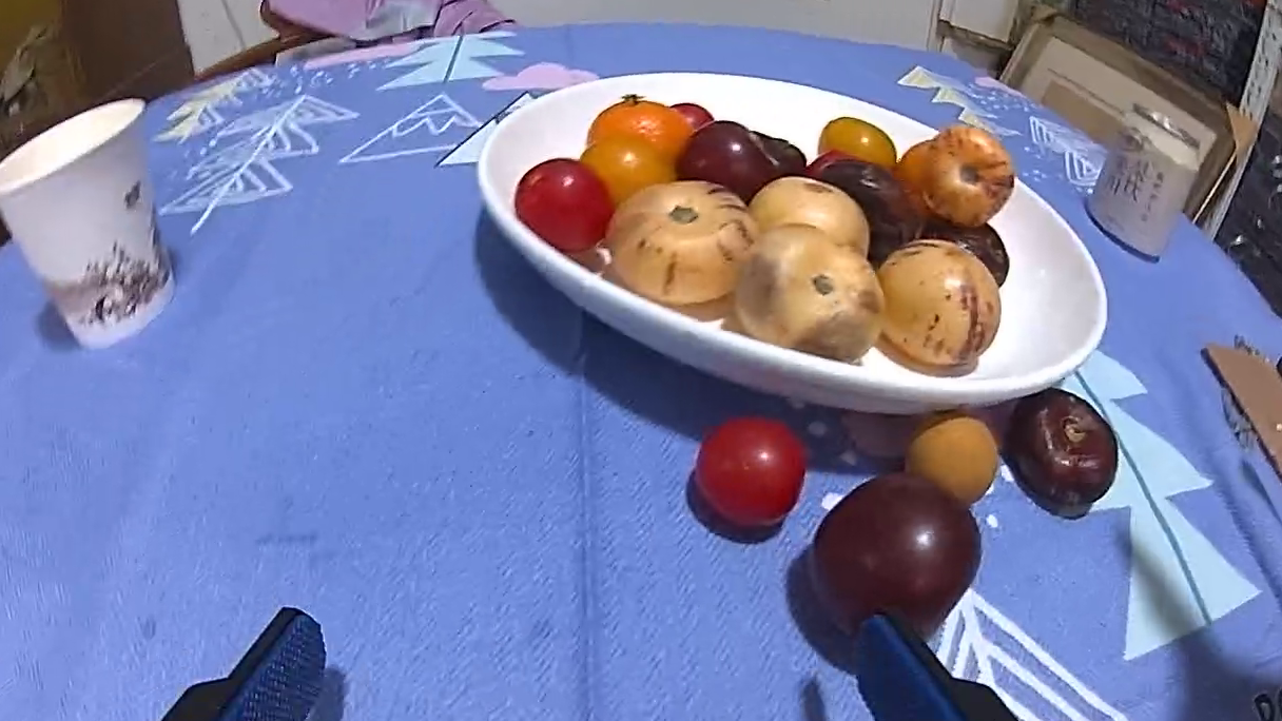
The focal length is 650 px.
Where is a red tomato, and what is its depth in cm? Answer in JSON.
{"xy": [748, 471], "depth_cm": 14.6}
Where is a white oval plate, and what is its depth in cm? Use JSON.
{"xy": [1056, 332], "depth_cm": 18.9}
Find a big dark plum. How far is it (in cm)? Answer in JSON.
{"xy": [895, 553], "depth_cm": 12.1}
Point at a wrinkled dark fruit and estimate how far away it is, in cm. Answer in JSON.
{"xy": [1062, 437], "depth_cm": 15.9}
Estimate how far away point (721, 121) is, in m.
0.221
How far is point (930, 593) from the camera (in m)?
0.119
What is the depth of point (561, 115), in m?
0.275
